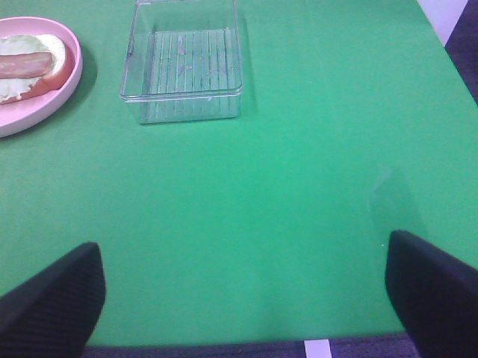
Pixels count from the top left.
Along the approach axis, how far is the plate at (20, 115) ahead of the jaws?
13.2 inches
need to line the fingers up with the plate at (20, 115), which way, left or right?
left
